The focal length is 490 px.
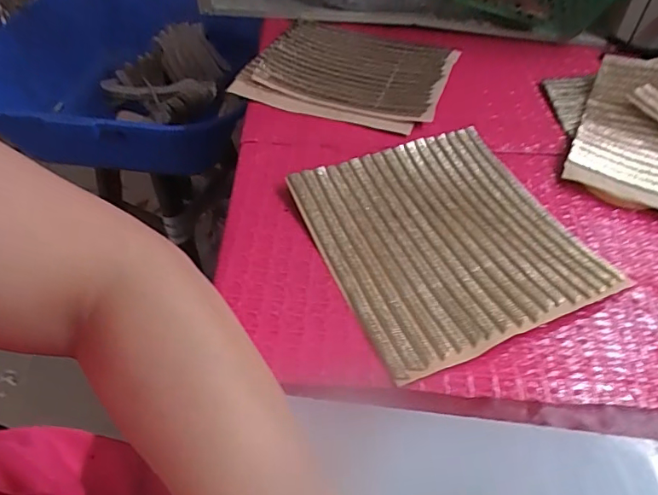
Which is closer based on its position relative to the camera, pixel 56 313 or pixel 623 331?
pixel 56 313

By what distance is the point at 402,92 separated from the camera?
552mm

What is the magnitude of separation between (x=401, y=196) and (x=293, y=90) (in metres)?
0.209

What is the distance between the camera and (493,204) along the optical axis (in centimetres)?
44.6

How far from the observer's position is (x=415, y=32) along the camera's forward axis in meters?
0.665

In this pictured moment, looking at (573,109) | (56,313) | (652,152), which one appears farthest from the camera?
(573,109)

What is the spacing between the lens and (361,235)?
0.412 m

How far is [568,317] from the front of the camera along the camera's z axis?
0.370 meters

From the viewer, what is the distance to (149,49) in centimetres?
121.1

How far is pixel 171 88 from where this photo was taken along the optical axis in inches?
42.91

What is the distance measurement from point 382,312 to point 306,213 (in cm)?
11.2

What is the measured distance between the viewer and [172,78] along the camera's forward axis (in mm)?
1119

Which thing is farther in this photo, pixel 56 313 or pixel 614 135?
pixel 614 135

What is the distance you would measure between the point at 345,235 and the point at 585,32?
18.90 inches

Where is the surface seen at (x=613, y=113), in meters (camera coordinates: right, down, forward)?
(0.303, -0.143, 0.526)

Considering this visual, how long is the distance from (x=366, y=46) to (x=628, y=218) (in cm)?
37.0

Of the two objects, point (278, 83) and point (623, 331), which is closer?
point (623, 331)

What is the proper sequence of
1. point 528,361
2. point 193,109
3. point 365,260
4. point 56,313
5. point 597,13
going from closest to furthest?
point 56,313, point 528,361, point 365,260, point 597,13, point 193,109

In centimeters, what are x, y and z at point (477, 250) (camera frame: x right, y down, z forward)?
(12.3, 0.2, 40.7)

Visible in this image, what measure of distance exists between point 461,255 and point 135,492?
1.009 feet

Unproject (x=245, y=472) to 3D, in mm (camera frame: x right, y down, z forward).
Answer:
(-31, 83, 181)

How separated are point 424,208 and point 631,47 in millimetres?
459

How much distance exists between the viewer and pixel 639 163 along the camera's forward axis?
47.3 cm
